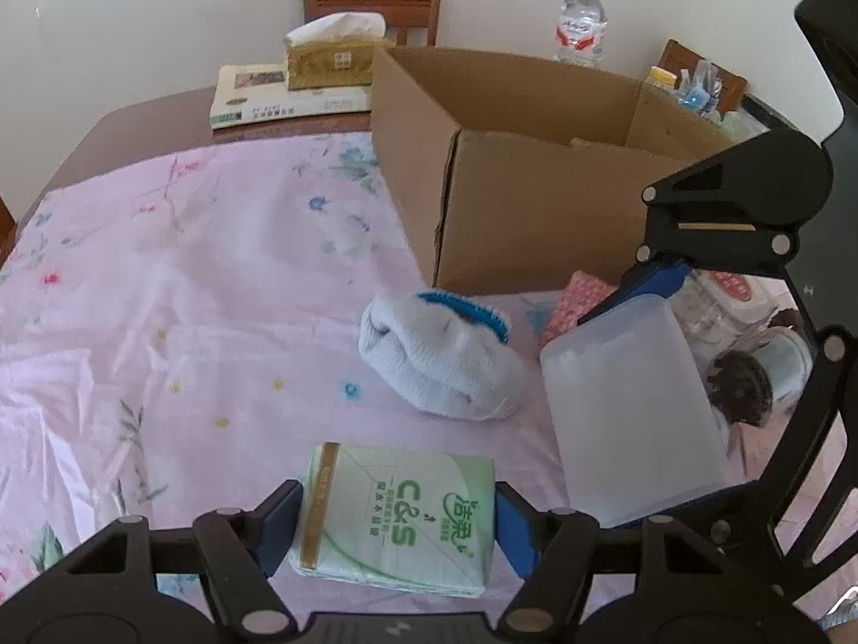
the green tissue pack how wide
[1] 13.3 centimetres
[2] 6.3 centimetres
Answer: 2
Which is nearer to us in this shot, the cardboard box seen at (x=517, y=166) or the green tissue pack?
[1] the cardboard box
[2] the green tissue pack
Answer: 2
